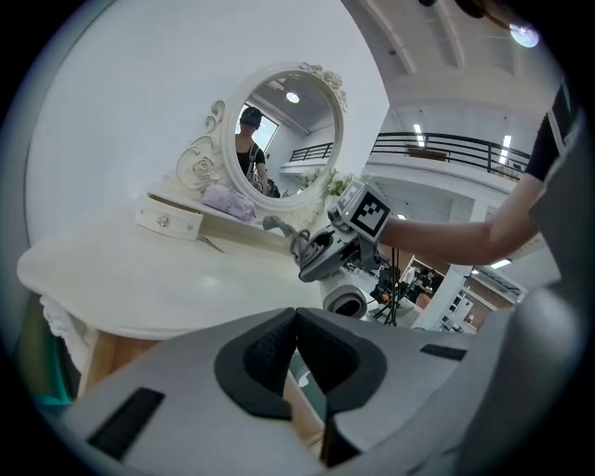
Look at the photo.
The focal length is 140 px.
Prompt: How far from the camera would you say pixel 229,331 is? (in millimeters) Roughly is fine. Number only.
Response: 66

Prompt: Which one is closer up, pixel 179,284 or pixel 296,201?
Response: pixel 179,284

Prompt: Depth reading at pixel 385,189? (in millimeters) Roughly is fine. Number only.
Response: 3110

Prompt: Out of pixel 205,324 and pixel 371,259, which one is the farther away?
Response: pixel 371,259

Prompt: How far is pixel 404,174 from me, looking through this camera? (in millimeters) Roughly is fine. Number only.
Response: 2069

